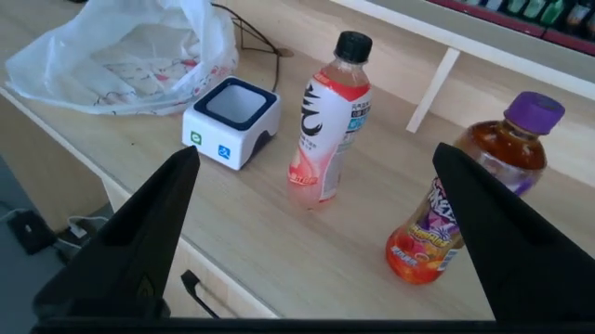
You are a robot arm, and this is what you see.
Question: How wide does the hand have to open to take the bottle at (336, 103) in inches? Use a full sentence.
Answer: The real width of the bottle at (336, 103) is roughly 2.3 inches.

Question: How far back from the lens is the bottle at (336, 103) in inches? Use a full sentence.
Answer: The depth at the bottle at (336, 103) is 10.6 inches.

Question: How far is it from the bottle at (336, 103) over to the drawer handle at (191, 281) in inches? Use a full sentence.
Answer: From the bottle at (336, 103) to the drawer handle at (191, 281) it is 10.9 inches.

